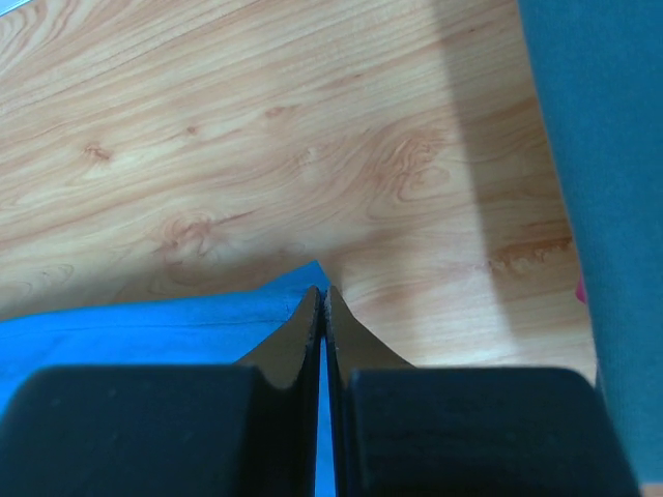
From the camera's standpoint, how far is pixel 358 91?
0.604ft

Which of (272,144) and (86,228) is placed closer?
(272,144)

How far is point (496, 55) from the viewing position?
0.561ft

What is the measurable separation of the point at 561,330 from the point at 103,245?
0.770 ft

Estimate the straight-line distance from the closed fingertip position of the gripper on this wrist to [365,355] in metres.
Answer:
0.063

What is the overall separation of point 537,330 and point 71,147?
0.254 meters

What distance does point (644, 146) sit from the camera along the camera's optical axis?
0.088 metres

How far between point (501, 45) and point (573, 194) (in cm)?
10.6

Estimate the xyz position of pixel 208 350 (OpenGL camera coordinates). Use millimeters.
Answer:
(-61, -54, -208)

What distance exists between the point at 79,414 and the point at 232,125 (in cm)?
18.4

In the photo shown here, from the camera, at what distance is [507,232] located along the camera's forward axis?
0.177 m

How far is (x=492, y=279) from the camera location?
7.09 inches

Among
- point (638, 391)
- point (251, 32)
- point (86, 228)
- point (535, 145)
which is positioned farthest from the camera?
point (86, 228)

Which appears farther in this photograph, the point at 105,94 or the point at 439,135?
the point at 105,94

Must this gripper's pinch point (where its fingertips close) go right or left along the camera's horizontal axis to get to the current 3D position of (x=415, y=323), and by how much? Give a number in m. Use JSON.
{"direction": "right", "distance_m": 0.043}

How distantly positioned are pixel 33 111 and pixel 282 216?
15.6cm

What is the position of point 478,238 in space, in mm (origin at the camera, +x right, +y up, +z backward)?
(68, 4, -180)

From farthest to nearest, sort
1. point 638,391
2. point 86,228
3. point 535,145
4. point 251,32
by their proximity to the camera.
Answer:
point 86,228, point 251,32, point 535,145, point 638,391

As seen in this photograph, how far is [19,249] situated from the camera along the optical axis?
231mm

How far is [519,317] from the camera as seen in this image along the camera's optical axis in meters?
0.179

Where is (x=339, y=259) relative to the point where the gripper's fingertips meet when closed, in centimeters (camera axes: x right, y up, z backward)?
(0.7, 1.4, -4.4)

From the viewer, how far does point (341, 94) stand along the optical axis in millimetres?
186

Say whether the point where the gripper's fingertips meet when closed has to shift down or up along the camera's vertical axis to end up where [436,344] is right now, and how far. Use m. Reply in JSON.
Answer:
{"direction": "down", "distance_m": 0.025}

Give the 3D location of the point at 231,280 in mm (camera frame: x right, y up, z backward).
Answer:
(-49, -17, -206)

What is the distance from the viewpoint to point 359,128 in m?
0.186

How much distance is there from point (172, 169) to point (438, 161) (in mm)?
133

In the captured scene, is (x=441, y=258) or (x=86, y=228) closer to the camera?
(x=441, y=258)
